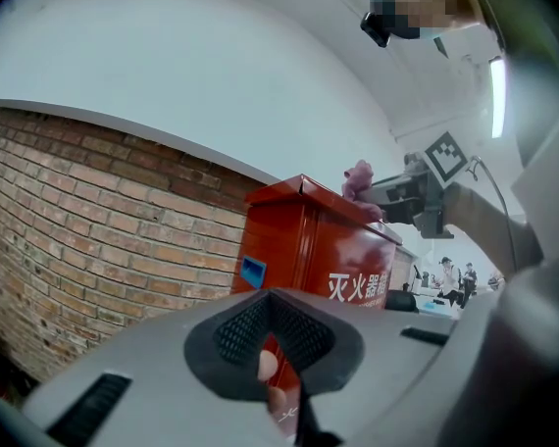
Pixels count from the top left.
Along the camera's viewing axis, the spot at (224, 119) is 39.4 centimeters out.
Measured from the camera, the spot at (302, 79) is 59.9 centimeters away.
From the viewpoint of this photo, the spot at (211, 182) is 50.6 centimeters away.
When the spot at (177, 111) and the spot at (224, 85) are compared by distance to the camera, the closer is the spot at (177, 111).
Looking through the camera, the spot at (188, 162) is about 45.6 centimeters away.
The estimated depth of the spot at (272, 177) from the camera is 51.7 centimeters.
